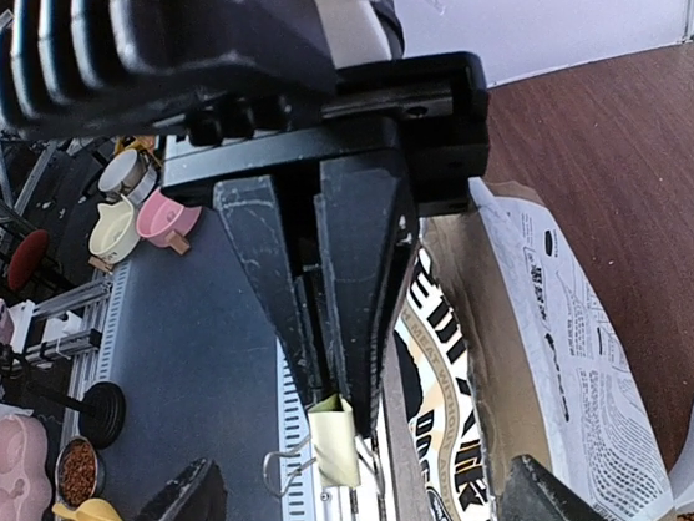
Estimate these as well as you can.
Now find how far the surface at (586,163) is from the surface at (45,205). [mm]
4095 mm

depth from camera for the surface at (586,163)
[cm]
49.6 cm

